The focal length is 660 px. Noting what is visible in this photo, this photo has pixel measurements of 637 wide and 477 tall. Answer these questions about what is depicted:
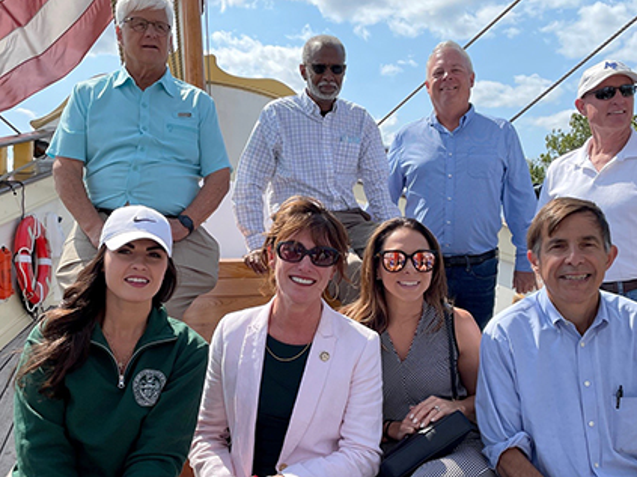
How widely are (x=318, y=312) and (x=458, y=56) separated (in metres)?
1.70

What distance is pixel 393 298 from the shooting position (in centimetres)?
201

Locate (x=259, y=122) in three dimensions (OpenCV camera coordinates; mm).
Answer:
(-257, -503, 2915)

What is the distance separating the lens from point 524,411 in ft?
5.60

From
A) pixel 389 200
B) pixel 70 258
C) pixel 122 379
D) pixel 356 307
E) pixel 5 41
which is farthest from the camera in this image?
pixel 5 41

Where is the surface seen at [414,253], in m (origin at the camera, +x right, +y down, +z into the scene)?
(0.29, 0.05, 1.95)

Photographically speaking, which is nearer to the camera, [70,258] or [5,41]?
[70,258]

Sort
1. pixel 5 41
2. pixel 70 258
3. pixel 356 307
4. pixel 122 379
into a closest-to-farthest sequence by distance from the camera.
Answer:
pixel 122 379 < pixel 356 307 < pixel 70 258 < pixel 5 41

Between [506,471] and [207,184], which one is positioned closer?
[506,471]

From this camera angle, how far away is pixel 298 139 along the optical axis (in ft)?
9.42

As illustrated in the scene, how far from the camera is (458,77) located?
306 cm

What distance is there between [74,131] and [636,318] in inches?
78.6

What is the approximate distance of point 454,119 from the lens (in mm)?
3094

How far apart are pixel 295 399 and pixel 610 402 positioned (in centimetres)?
82

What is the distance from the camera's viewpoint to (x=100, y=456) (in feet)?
5.06

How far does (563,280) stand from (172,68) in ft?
15.4

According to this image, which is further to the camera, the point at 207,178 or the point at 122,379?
the point at 207,178

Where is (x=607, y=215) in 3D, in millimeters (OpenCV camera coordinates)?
(1043, -79, 2381)

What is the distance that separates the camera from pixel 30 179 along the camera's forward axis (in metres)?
5.63

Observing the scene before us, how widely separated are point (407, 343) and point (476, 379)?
237 millimetres

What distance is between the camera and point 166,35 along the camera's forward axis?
2.52m

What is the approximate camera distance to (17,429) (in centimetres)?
154

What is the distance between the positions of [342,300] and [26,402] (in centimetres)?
136
